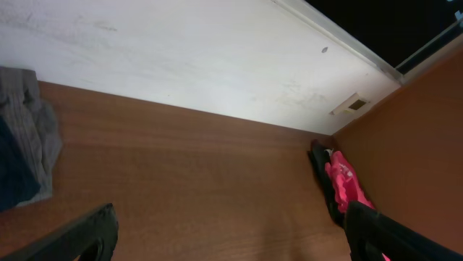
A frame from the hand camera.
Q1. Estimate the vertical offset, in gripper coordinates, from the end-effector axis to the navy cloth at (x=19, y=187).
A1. 140mm down

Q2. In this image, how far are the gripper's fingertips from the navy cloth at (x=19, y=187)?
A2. Approx. 374mm

